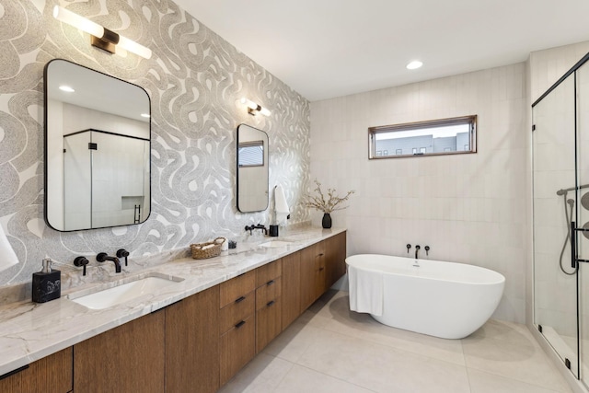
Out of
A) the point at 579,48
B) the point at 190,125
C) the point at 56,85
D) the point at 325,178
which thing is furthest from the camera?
the point at 325,178

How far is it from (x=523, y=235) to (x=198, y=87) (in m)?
3.51

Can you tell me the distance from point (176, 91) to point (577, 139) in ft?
9.78

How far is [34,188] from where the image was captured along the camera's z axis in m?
1.27

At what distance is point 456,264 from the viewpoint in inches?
118

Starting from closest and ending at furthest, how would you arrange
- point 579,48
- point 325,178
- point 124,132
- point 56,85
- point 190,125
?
1. point 56,85
2. point 124,132
3. point 190,125
4. point 579,48
5. point 325,178

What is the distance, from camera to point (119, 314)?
1.05m

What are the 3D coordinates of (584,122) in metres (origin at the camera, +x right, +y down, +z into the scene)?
(2.07, -0.53, 1.89)

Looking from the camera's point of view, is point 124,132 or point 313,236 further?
point 313,236

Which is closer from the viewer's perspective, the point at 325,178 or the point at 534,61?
the point at 534,61

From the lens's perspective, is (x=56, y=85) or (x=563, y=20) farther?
(x=563, y=20)

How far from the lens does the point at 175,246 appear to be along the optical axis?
194 centimetres

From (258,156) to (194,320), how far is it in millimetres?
1800

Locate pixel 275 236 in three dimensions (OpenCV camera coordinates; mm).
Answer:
(-208, 436, 2910)

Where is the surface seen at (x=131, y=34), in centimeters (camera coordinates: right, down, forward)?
(-102, -101, 166)

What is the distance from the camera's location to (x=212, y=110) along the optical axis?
7.38ft

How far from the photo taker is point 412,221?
3.31 meters

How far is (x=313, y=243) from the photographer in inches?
107

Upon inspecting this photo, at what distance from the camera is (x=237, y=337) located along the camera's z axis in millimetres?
1693

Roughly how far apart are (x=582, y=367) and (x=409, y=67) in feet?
9.50

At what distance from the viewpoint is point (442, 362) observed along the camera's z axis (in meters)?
2.14

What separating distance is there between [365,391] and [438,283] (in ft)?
3.77

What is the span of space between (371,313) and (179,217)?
80.3 inches
